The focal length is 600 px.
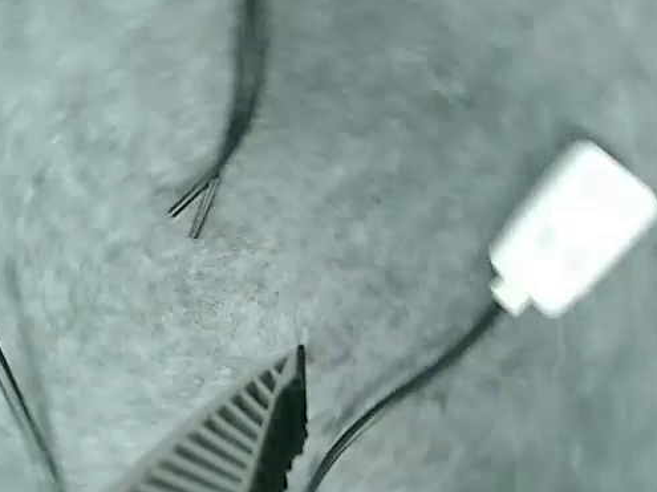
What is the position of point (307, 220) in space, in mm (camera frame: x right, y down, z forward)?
(-8, -9, 224)

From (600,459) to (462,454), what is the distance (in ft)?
0.164

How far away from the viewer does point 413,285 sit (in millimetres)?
220

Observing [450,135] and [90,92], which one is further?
[90,92]

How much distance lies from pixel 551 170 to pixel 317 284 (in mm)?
94

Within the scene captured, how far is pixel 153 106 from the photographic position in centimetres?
23.0

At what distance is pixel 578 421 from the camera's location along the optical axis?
214 millimetres

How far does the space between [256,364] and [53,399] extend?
0.280ft

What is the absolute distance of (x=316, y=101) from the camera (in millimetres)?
220

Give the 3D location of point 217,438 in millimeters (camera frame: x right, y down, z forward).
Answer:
(-18, 31, 95)

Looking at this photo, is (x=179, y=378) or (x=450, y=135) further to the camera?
(x=179, y=378)

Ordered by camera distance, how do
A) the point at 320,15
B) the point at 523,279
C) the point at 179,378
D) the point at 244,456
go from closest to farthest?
the point at 244,456, the point at 523,279, the point at 320,15, the point at 179,378

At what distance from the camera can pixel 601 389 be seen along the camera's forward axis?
21.2cm

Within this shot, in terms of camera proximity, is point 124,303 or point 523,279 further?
point 124,303

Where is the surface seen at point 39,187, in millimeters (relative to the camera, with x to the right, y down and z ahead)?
(-112, -23, 240)

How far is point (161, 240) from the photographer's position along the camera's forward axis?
0.234m

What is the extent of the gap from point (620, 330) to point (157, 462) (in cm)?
17.7

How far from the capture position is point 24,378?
0.812ft

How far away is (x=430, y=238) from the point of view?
21.8 centimetres

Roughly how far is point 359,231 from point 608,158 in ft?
0.288

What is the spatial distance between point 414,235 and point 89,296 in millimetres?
129

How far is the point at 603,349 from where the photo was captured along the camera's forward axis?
211 millimetres

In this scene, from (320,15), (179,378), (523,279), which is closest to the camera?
(523,279)
